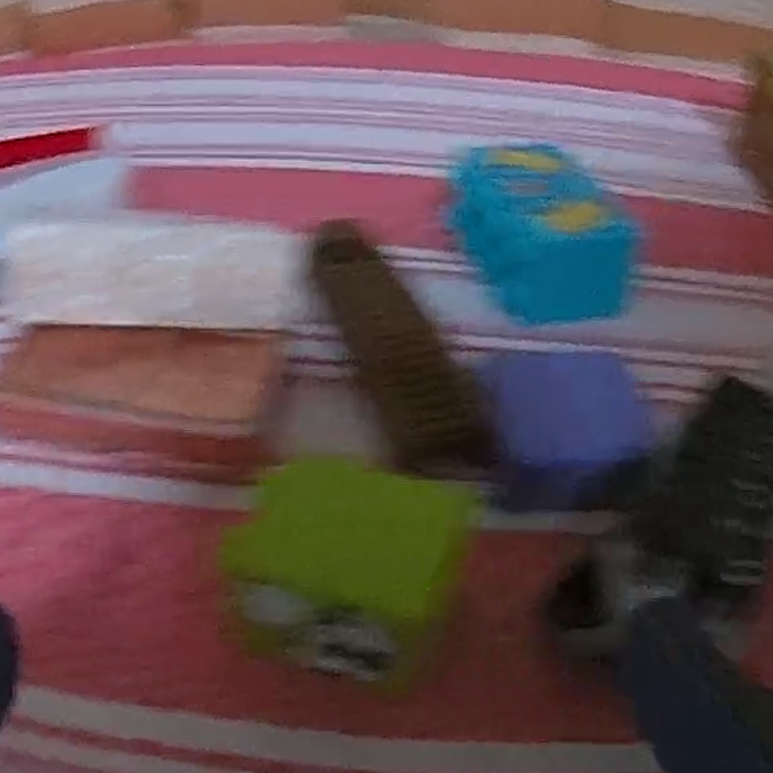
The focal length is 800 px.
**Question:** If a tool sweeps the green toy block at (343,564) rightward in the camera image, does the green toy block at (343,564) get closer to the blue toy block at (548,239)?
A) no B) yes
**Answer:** B

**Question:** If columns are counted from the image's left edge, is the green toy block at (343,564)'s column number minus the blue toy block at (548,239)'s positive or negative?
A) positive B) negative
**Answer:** B

